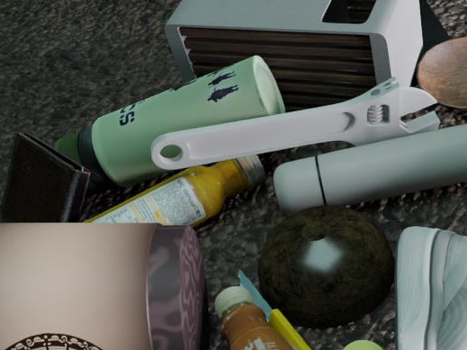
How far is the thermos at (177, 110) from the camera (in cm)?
81.8
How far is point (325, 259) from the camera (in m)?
0.68
